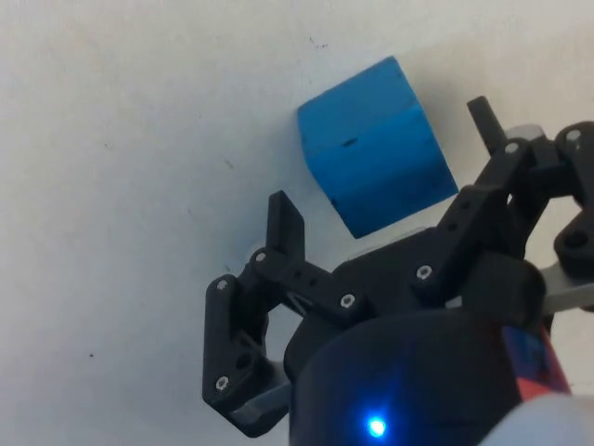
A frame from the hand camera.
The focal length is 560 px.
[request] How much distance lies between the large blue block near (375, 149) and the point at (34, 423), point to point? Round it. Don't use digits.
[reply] Thirteen inches
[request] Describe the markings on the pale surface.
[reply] It is mostly plain, with a few small dark specks scattered across it.
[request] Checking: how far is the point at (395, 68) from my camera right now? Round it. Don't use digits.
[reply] Nine inches
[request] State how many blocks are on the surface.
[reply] One block
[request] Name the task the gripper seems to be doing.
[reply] Picking up a block
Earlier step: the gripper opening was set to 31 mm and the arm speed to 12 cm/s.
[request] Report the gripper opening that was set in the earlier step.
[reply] 31 mm
